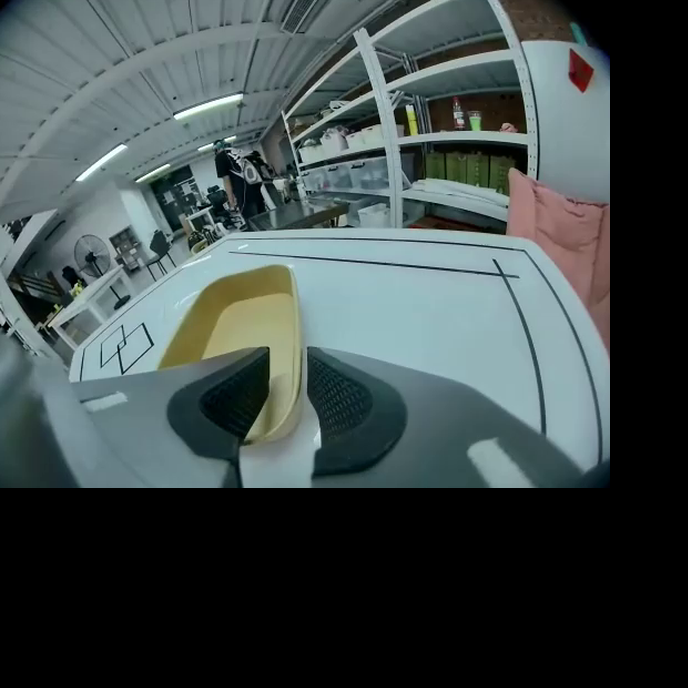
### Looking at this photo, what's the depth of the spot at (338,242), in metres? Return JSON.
{"value_m": 0.34}

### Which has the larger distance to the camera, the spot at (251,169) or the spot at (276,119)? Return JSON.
{"value": "spot at (276,119)"}

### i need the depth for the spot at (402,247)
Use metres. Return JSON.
{"value_m": 0.27}

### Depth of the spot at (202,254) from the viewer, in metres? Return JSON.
{"value_m": 0.44}

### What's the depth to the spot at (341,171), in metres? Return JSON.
{"value_m": 1.86}

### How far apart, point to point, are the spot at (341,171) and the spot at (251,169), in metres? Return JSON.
{"value_m": 0.99}

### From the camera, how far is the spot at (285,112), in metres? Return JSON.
{"value_m": 3.70}

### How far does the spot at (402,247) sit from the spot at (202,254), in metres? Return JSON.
{"value_m": 0.50}

